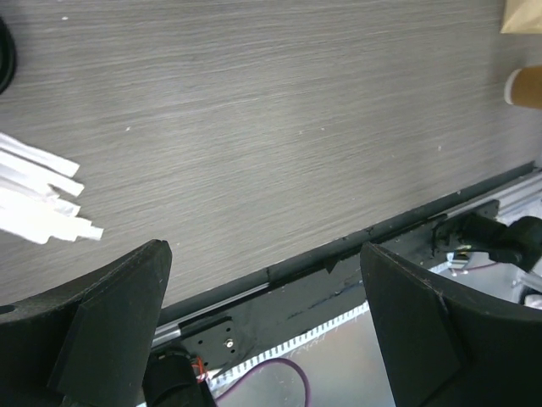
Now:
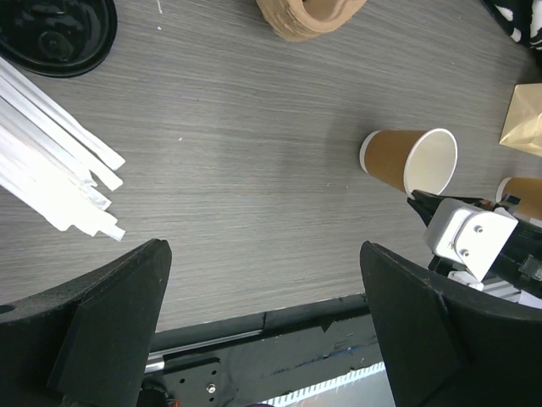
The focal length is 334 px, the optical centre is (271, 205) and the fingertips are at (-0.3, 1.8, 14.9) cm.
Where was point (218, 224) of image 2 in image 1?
[193, 200]
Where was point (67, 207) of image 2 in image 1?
[40, 221]
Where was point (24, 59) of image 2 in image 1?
out of view
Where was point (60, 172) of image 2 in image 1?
[20, 194]
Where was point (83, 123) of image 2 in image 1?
[25, 140]
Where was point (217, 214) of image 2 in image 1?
[189, 191]
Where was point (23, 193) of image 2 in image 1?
out of view
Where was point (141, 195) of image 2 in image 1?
[107, 193]
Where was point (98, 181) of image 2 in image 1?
[60, 190]
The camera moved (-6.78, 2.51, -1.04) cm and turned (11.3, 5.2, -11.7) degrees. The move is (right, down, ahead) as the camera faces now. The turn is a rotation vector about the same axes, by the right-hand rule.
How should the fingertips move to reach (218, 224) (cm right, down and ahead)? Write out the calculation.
Match in image 1: (193, 200)
Lens distortion: small
With the camera's turn undone = (193, 200) rotated by (-11.3, -5.2, 11.7) degrees = (155, 247)
Shift in x = 155 - 218 = -63 px
Pixels from centre = 155 - 271 = -116 px
Depth = (focal length × move right - pixels from centre × move ahead) / shift = (334 × (-6.78) - (-116) × (-1.04)) / (-63) = (-2264.52 - 120.64) / (-63) = -2385.16 / (-63) = 37.9 cm
Right of the camera = (x - centre x) × depth / focal length = (218 - 271) × 37.9 / 334 = -6.0 cm
Down from the camera = (y - centre y) × depth / focal length = (224 - 205) × 37.9 / 334 = 2.2 cm
From the fingertips = (right, down, depth) - fingertips = (-6.0, 2.2, 37.9) - (-0.3, 1.8, 14.9) = (-5.7, 0.4, 23.0) cm
Is that point where the fingertips would close? no
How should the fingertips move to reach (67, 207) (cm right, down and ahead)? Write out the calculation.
Match in image 1: (40, 221)
Lens distortion: small
With the camera's turn undone = (40, 221) rotated by (-11.3, -5.2, 11.7) degrees = (-17, 236)
Shift in x = -17 - 67 = -84 px
Pixels from centre = -17 - 271 = -288 px
Depth = (focal length × move right - pixels from centre × move ahead) / shift = (334 × (-6.78) - (-288) × (-1.04)) / (-84) = (-2264.52 - 299.52) / (-84) = -2564.04 / (-84) = 30.5 cm
Right of the camera ≈ -18.9 cm
Down from the camera ≈ 0.2 cm
From the fingertips = (right, down, depth) - fingertips = (-18.9, 0.2, 30.5) - (-0.3, 1.8, 14.9) = (-18.6, -1.6, 15.6) cm
Is that point where the fingertips would close? no
